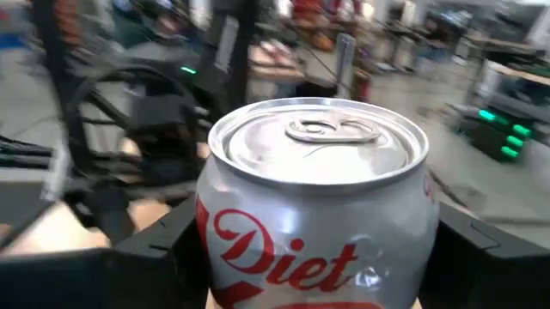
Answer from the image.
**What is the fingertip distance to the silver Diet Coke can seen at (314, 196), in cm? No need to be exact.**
about 5cm

